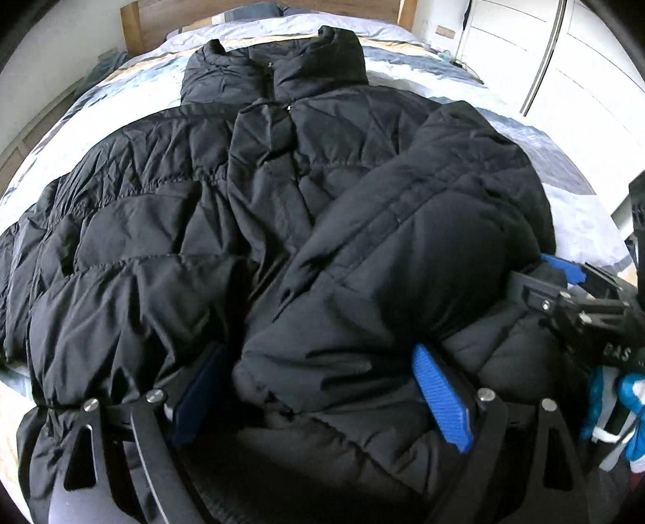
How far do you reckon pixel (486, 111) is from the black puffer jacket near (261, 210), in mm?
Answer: They're about 576 millimeters apart.
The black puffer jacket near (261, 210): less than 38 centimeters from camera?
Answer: yes
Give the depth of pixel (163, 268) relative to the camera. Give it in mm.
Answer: I'd estimate 119 millimeters.
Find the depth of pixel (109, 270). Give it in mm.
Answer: 116 millimeters from the camera.
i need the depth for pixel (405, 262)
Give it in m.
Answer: 0.095 meters or so.
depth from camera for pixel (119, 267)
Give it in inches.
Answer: Approximately 4.7 inches.
